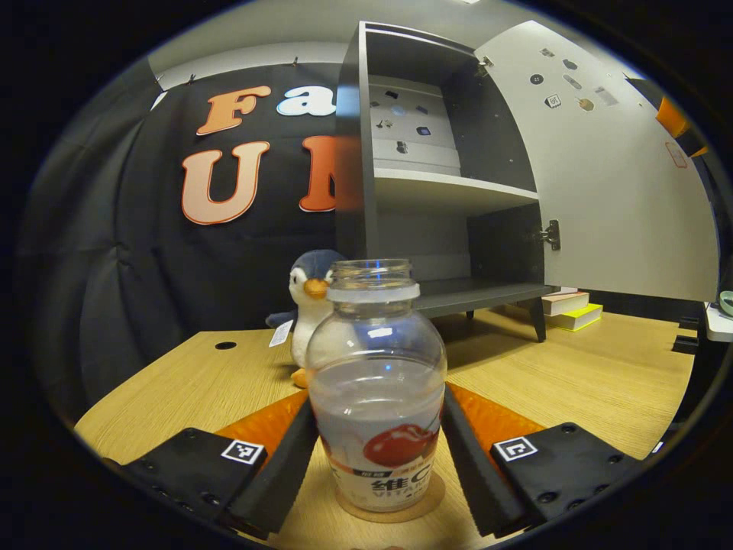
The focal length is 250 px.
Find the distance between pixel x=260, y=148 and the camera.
0.630m
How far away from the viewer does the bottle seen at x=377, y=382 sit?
0.093m
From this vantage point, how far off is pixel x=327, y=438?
0.099m
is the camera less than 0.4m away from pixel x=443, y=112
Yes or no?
no
